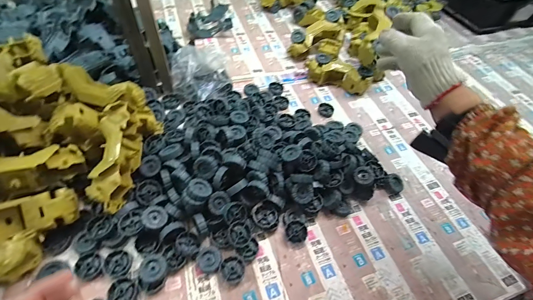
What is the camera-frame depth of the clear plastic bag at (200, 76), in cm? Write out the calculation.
Edge pixels: (171, 78), (230, 79)
True span across the view: about 13.7 cm
Span in the image = sqrt((230 - 171)^2 + (79 - 78)^2) = 59 px
Focal length: about 280 px
Depth = focal length * true span / span in the image = 280 * 13.7 / 59 = 65.0 cm
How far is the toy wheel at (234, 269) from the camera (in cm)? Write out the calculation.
Edge pixels: (232, 256), (232, 285)
True span across the view: about 4.6 cm
Span in the image = 285 - 256 = 29 px
Depth = focal length * true span / span in the image = 280 * 4.6 / 29 = 44.4 cm
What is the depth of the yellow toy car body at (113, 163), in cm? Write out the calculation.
Edge pixels: (127, 105), (105, 211)
True span across the view: about 17.9 cm
Span in the image = sqrt((127 - 105)^2 + (211 - 105)^2) = 108 px
Depth = focal length * true span / span in the image = 280 * 17.9 / 108 = 46.4 cm
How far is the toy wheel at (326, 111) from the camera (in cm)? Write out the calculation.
Edge pixels: (317, 110), (334, 110)
True span across the view: about 4.1 cm
Span in the image = 334 - 317 = 17 px
Depth = focal length * true span / span in the image = 280 * 4.1 / 17 = 67.5 cm
